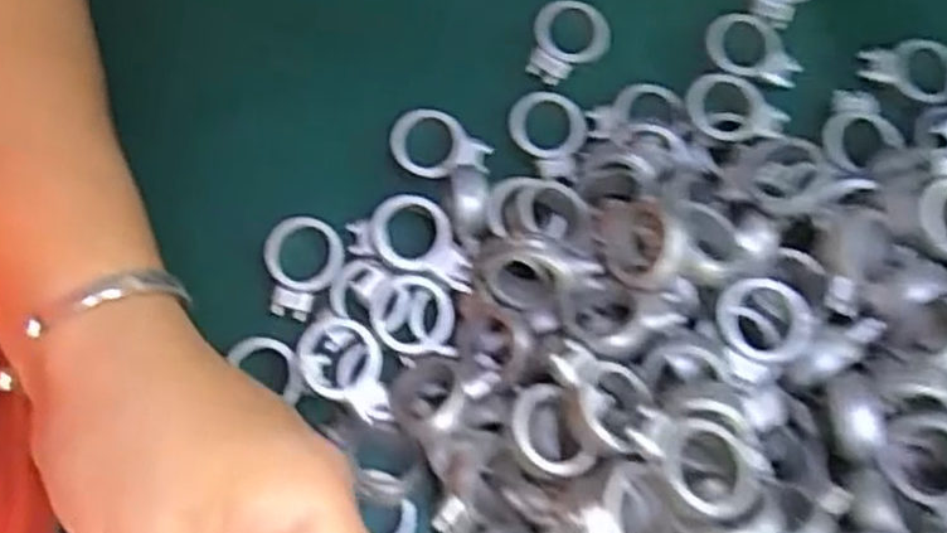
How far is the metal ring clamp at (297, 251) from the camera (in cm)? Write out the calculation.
Edge pixels: (302, 215), (302, 321)
True size ~ 3.6 cm
Size in the image = 321 - 215 = 106 px
Focal length ~ 900 px
Depth = focal length * true size / size in the image = 900 * 3.6 / 106 = 30.6 cm
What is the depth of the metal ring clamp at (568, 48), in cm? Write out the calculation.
Edge pixels: (559, 0), (558, 85)
True size ~ 3.2 cm
Size in the image = sqrt((559 - 558)**2 + (85 - 0)**2) = 85 px
Depth = focal length * true size / size in the image = 900 * 3.2 / 85 = 33.9 cm
